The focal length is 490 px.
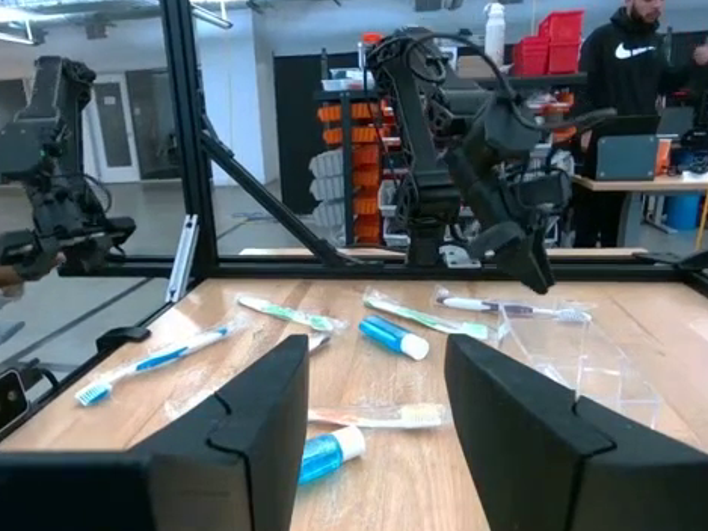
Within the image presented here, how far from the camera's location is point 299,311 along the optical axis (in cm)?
64.6

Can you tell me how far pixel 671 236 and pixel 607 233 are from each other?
1.434 m

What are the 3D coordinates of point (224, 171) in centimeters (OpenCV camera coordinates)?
(-21.4, -15.5, 79.2)

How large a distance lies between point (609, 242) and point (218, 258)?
87.89 inches

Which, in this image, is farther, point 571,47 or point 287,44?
point 287,44

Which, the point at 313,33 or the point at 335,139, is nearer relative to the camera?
the point at 335,139

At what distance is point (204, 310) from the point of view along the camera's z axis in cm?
65.5

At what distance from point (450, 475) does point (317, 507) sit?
97 millimetres

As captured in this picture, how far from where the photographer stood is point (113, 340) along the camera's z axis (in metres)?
0.566

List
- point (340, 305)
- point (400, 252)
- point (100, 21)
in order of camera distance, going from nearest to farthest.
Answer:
point (340, 305) < point (400, 252) < point (100, 21)

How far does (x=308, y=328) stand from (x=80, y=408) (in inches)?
10.16

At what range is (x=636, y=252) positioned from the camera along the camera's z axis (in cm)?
81.3

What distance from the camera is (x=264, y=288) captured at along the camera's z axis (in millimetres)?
734

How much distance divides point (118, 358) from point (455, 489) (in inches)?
15.11

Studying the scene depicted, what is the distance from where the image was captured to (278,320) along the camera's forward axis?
2.016 ft

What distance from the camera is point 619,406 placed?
42.3cm

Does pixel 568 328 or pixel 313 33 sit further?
pixel 313 33

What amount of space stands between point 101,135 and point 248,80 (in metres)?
1.513

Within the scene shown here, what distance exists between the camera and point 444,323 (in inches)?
23.45

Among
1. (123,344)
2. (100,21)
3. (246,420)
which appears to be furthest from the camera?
(100,21)

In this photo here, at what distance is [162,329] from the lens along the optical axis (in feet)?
1.959

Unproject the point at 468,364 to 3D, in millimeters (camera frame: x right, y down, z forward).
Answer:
(21, 19, 92)

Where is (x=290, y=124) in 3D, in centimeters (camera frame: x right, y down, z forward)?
(-48.8, -107.1, 369.4)
